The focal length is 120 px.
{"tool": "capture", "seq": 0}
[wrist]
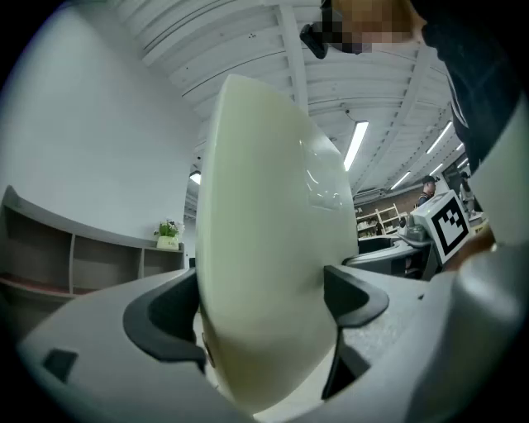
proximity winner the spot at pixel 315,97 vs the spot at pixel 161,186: the spot at pixel 161,186
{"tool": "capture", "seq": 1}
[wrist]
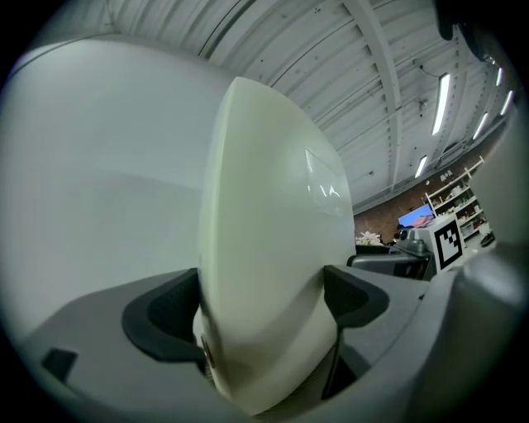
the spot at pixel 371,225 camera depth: 15.8 feet
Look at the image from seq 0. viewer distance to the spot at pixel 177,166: 3.1 feet
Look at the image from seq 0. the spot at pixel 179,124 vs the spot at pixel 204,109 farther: the spot at pixel 204,109
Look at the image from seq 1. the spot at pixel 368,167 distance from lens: 8.4 feet
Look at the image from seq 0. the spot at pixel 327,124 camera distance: 6.8 feet
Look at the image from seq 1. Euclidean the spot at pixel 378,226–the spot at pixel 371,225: 1.3 feet
